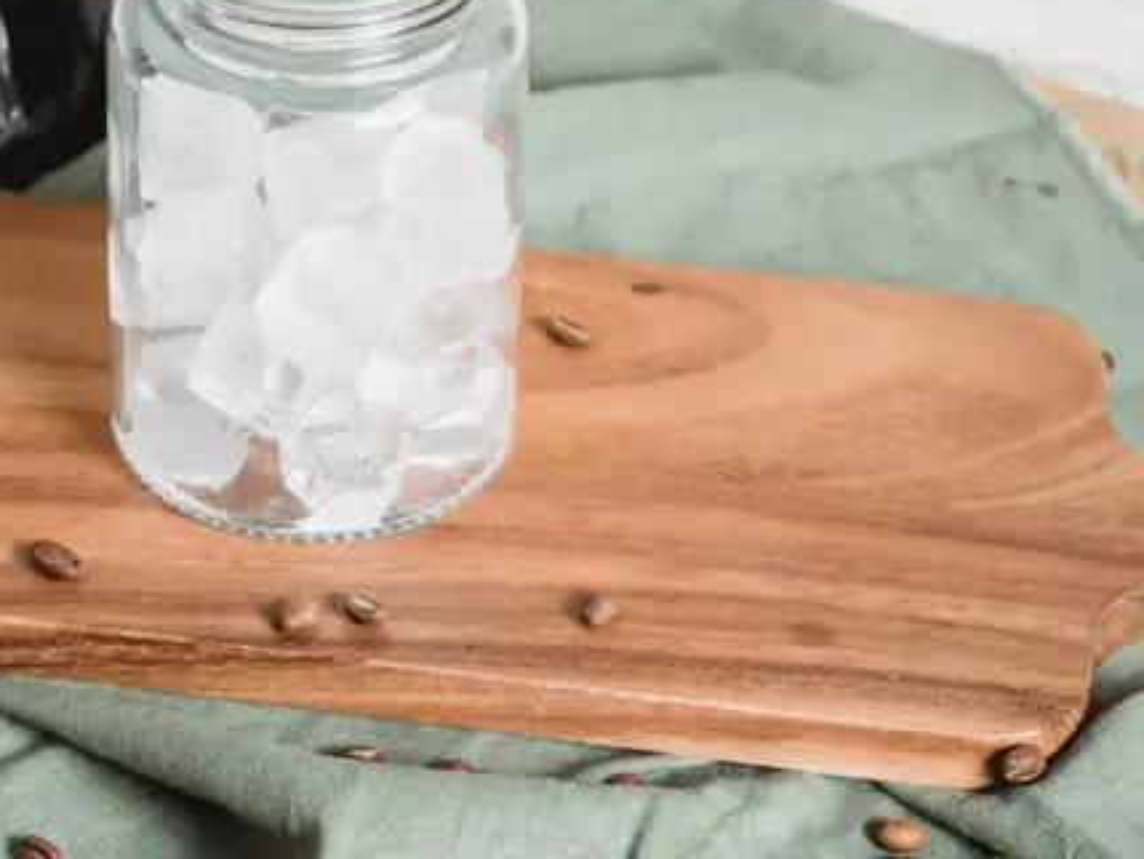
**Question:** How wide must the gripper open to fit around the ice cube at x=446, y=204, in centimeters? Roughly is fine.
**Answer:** 3 cm.

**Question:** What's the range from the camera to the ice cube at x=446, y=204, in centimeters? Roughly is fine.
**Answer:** 79 cm.

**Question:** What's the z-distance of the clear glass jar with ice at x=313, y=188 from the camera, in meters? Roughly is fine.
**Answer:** 0.78 m.

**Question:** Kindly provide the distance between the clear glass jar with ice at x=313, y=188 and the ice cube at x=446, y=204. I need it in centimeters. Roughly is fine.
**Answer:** 3 cm.

